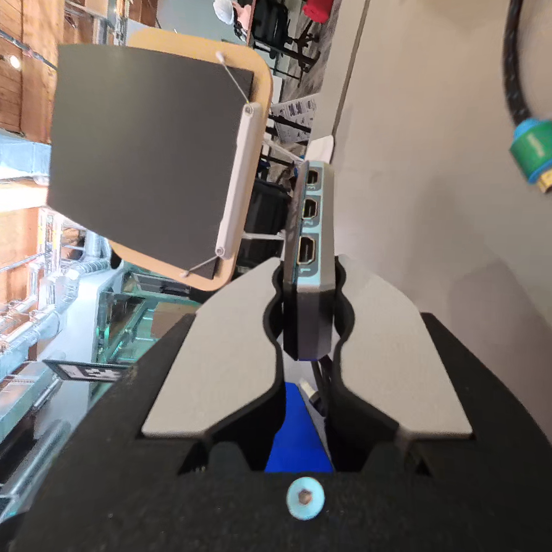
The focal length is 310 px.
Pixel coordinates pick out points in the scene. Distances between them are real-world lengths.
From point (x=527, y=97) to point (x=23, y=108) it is 5.82 metres.
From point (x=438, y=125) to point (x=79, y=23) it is 6.73 metres.
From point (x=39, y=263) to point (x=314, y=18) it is 4.86 metres.
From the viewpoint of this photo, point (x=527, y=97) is 0.15 metres away.
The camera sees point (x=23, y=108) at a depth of 4.47 metres.
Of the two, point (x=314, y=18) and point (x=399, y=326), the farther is point (x=314, y=18).
